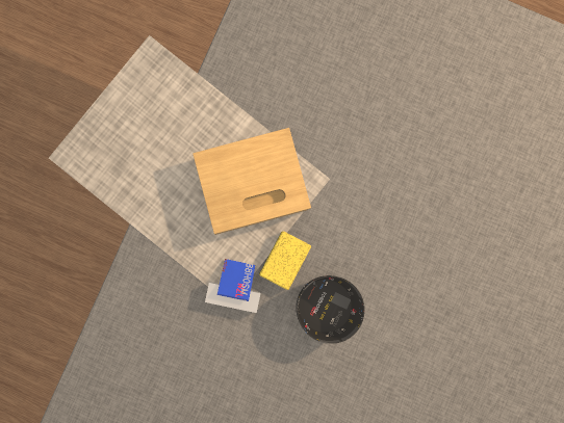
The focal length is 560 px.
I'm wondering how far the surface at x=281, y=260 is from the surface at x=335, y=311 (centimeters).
~14 centimeters
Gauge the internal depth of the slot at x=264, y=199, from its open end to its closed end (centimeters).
~2 centimeters
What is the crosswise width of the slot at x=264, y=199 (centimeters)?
~2 centimeters
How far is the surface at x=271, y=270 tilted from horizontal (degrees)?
~1°
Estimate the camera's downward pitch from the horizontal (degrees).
~84°
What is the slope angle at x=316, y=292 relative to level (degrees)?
~0°
